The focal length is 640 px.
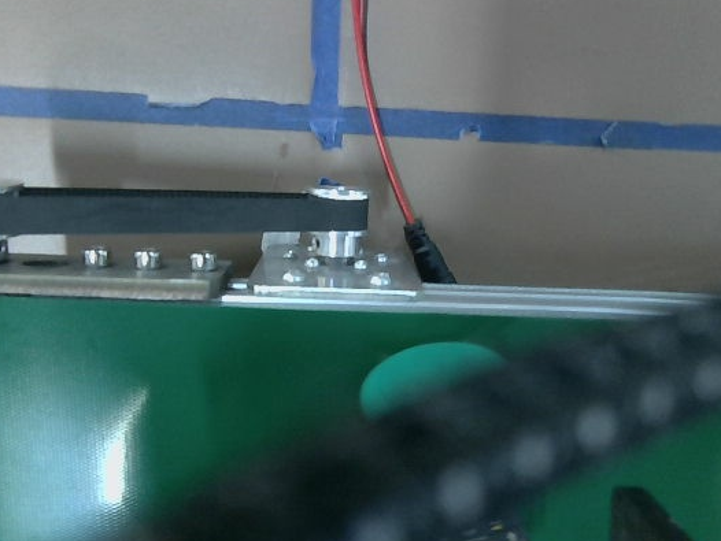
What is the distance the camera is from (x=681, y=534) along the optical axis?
120 mm

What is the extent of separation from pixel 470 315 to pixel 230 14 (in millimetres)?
133

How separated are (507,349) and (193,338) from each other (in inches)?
3.45

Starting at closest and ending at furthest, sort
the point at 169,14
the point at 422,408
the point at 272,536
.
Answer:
1. the point at 272,536
2. the point at 422,408
3. the point at 169,14

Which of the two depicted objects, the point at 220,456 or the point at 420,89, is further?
the point at 420,89

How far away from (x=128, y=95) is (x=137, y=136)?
1.4cm

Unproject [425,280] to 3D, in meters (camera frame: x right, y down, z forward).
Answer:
(0.024, 0.004, 0.238)

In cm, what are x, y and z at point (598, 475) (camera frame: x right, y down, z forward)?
(7.0, 6.1, 18.7)

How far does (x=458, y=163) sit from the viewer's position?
23.6 cm

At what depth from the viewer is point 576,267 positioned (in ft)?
0.813

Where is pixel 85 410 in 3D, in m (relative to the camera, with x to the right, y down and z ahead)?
(-0.076, 0.039, 0.176)

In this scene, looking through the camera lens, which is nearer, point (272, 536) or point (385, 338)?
point (272, 536)

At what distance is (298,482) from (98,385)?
0.065 metres

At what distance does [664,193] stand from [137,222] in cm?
19.1

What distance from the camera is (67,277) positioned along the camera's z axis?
0.168 m

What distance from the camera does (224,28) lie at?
0.725 ft

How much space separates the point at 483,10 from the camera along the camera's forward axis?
225 mm

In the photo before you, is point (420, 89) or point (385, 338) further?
point (420, 89)

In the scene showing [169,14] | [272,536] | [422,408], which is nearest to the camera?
[272,536]

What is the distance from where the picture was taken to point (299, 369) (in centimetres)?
17.7

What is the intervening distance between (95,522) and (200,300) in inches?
2.95

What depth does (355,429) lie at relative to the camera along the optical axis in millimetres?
164

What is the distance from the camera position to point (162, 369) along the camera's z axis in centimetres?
17.5
